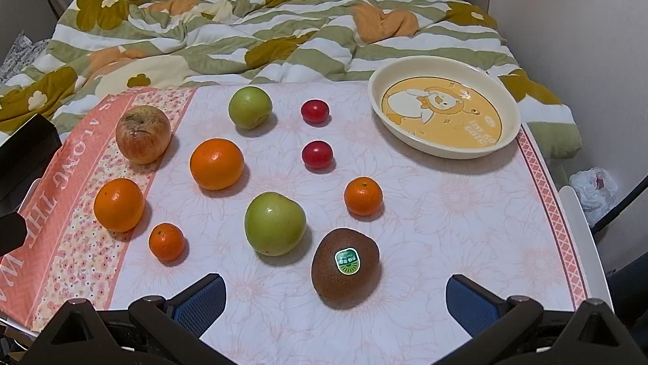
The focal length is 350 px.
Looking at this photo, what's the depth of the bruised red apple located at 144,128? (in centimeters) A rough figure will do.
35 cm.
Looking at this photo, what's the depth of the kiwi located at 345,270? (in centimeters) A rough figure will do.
27 cm.
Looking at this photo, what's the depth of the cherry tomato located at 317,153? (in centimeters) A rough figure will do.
37 cm.
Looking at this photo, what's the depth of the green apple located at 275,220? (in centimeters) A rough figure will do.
29 cm.
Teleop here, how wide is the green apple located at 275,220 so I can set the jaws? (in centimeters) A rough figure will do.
Best guess: 5 cm.
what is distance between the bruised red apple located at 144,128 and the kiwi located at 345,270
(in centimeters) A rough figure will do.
Best guess: 28 cm.
